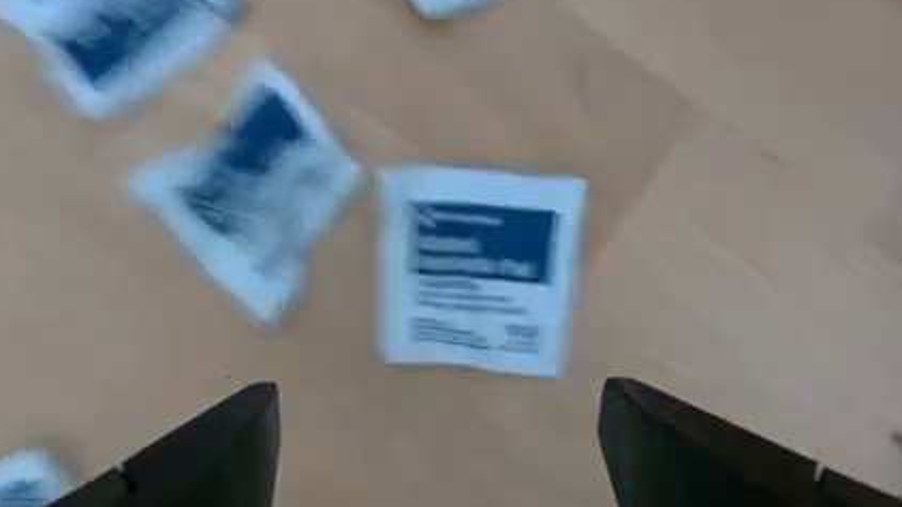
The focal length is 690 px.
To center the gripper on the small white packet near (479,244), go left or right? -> right
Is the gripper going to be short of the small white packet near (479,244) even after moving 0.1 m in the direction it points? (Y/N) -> N.
